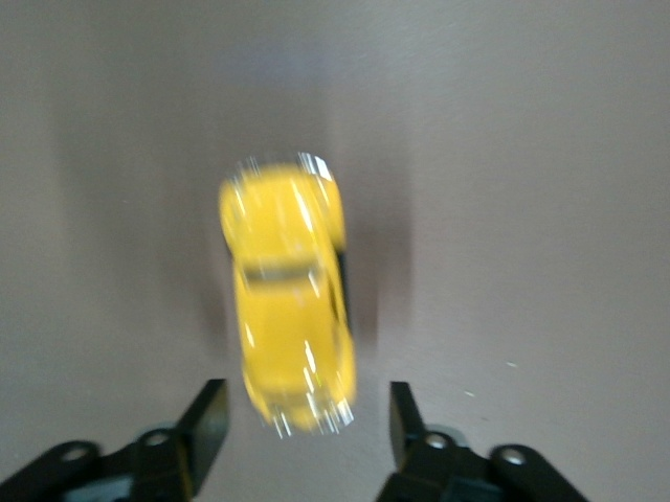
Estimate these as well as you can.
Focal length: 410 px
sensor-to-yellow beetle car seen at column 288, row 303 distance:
134 mm.
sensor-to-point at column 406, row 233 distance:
174 mm.
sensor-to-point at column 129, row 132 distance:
166 mm.
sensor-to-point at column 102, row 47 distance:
161 mm.
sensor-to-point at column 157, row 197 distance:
170 mm.
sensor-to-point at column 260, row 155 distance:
168 mm.
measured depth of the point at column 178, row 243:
173 mm.
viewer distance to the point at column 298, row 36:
161 mm.
